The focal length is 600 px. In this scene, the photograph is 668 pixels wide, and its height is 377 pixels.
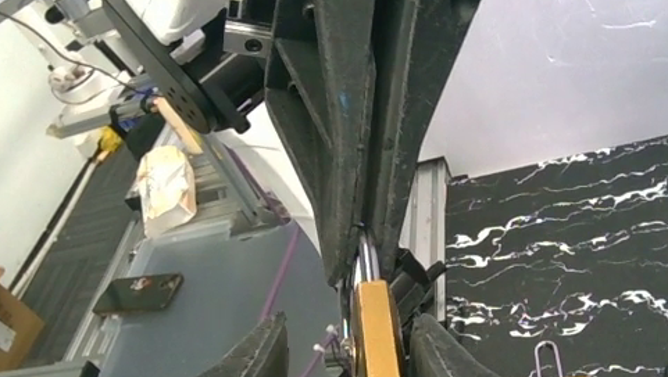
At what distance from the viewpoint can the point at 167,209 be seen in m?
1.019

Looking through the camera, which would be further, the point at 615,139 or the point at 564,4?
the point at 615,139

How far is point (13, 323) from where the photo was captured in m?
2.149

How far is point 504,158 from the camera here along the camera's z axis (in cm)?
84.1

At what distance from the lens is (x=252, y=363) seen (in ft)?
0.343

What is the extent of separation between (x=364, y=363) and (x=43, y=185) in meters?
2.994

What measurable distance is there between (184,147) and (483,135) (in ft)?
1.773

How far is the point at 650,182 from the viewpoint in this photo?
2.351 feet

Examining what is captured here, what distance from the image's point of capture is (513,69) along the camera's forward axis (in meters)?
0.785

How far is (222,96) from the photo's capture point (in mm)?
490

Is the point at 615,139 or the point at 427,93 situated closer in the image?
the point at 427,93

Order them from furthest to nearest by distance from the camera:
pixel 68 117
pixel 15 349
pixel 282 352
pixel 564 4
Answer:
pixel 15 349 → pixel 68 117 → pixel 564 4 → pixel 282 352

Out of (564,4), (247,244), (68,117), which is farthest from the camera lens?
(68,117)

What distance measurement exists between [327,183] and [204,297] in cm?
74.4

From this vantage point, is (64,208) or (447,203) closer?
(447,203)

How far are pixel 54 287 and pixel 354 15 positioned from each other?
2599 mm

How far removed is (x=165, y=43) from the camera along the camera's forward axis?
0.474 meters

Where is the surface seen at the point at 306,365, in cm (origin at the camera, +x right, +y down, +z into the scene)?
(-3.3, 21.3, 70.9)

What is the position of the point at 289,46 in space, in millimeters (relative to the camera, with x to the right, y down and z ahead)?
(-14, -44, 194)

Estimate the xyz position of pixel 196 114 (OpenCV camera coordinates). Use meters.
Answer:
(-0.110, -0.058, 0.495)

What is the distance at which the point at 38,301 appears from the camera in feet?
7.976

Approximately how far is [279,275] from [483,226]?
0.291 m

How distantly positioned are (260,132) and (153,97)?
0.926 meters
